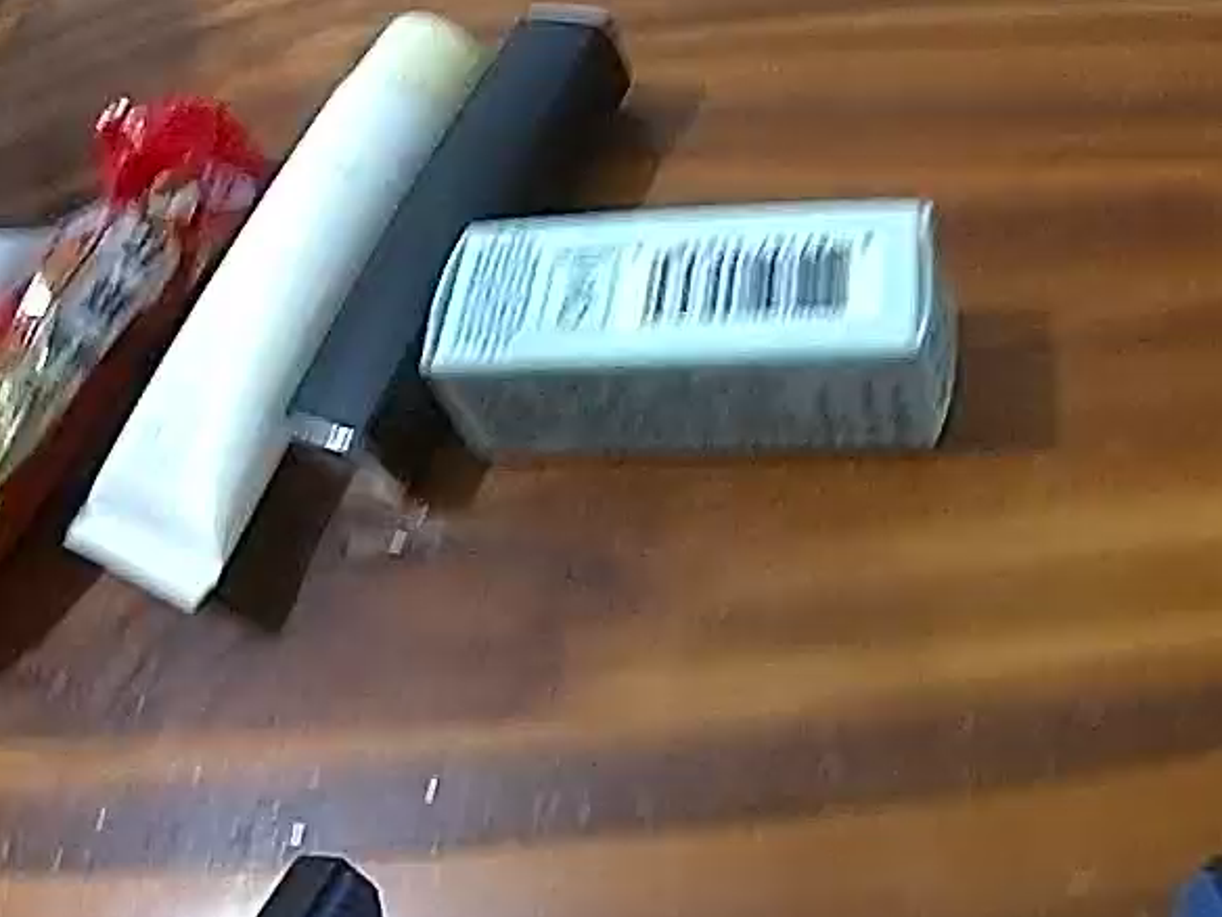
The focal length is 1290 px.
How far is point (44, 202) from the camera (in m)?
0.23
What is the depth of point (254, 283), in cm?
18.2
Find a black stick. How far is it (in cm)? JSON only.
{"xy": [473, 176], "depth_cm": 18.2}
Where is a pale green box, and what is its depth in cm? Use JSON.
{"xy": [697, 325], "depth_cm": 15.6}
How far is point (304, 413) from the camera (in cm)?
17.2
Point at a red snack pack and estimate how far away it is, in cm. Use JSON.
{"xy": [28, 388], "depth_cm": 17.8}
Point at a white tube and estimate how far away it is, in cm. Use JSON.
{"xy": [289, 315], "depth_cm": 17.9}
